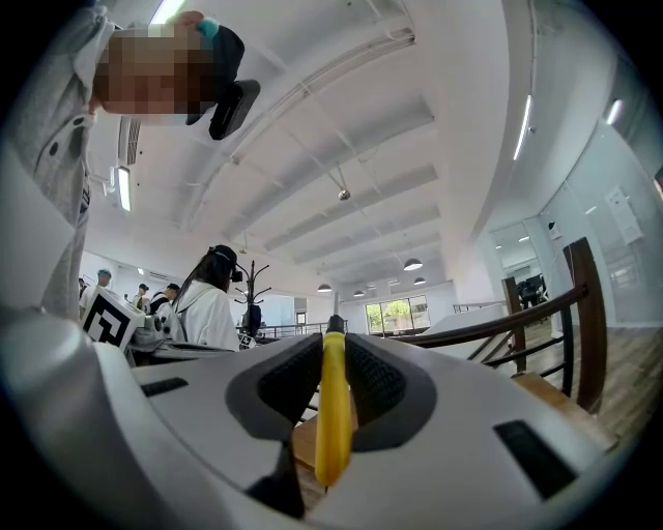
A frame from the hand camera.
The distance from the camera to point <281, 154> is 2.57 m.
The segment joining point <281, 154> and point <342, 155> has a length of 1.15 m.
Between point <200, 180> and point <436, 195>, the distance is 5.63 m.
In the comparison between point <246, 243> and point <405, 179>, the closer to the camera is point <405, 179>.
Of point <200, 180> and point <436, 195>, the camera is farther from point <436, 195>.
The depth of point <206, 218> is 3.77 m.
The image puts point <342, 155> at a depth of 2.63 m.
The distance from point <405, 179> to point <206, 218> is 5.51 m.
